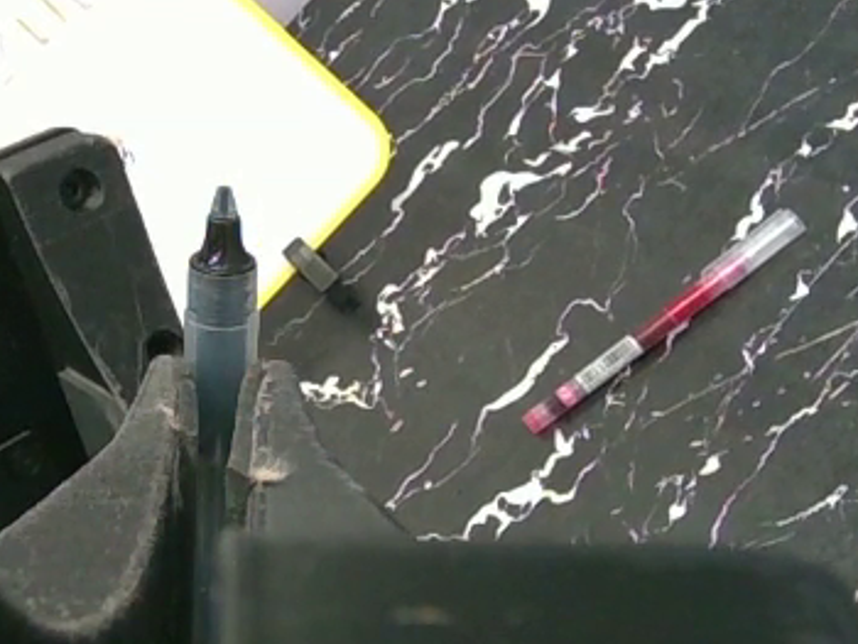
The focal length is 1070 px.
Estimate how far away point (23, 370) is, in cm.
19.3
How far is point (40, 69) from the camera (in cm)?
55.6
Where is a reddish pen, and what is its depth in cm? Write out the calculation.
Position in the image: (775, 233)
Opposite edges: (530, 427), (795, 217)
Size in the image = √((795 - 530)² + (427 - 217)²) = 338 px
Real size ≈ 14.0 cm
Distance from the camera = focal length × real size / size in the image = 1070 × 14.0 / 338 = 44.3 cm
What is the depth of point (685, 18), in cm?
54.3
